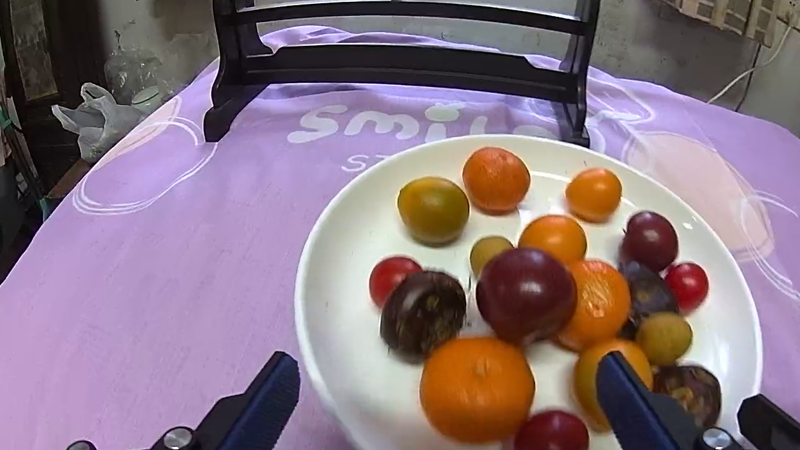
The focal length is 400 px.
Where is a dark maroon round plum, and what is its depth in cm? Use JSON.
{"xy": [525, 289], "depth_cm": 14.8}
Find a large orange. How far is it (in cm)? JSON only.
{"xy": [476, 383], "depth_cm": 13.9}
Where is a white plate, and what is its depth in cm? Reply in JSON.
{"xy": [368, 389], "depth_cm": 16.6}
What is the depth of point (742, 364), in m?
0.162
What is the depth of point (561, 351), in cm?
19.2
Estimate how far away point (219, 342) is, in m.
0.184
